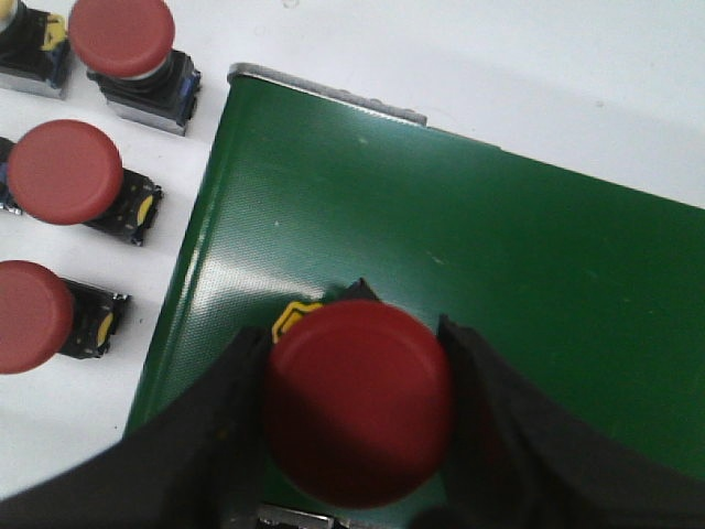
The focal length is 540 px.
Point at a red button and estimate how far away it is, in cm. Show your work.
Location: (358, 388)
Edge pixels: (358, 301), (358, 507)
Apparent span = 507 - 301 = 206 px
True span ≈ 3.9 cm
Distance = focal length * true span / apparent span = 540 * 3.9 / 206 = 10.2 cm
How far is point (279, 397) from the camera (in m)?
0.106
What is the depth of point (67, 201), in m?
0.190
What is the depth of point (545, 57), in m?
0.307
